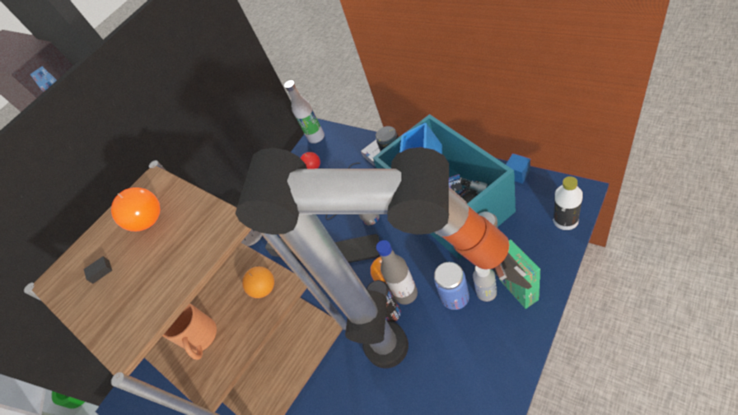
Is the camera more than 200 centimetres away from the jar @ [451, 286]? (Y/N)
N.
Is the camera more than 200 centimetres away from the bottle @ [567, 204]? (Y/N)
N.
Is the camera more than 300 centimetres away from the spot at [500, 131]? (Y/N)
N.
